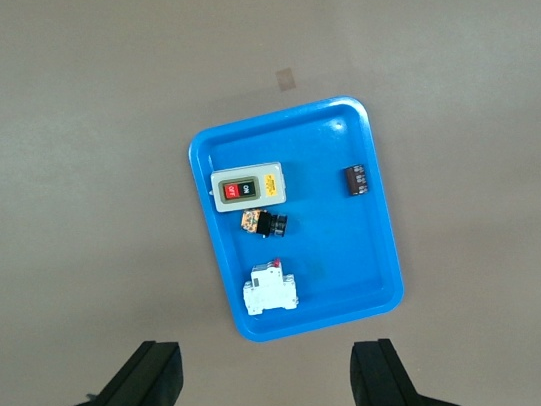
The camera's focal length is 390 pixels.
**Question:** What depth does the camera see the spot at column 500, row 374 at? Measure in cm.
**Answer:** About 61.9 cm from the camera.

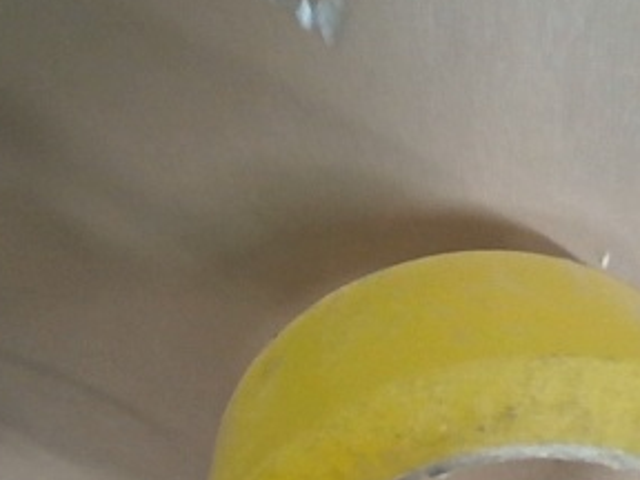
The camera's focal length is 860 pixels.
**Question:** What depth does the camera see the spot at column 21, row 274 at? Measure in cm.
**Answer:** About 20.1 cm from the camera.

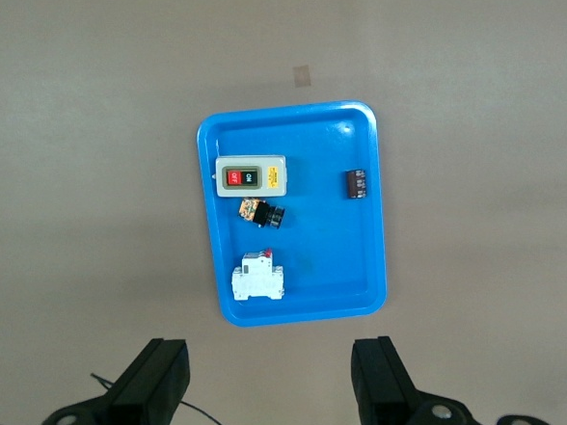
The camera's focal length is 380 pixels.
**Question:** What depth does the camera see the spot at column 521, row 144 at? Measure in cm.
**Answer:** About 57.2 cm from the camera.

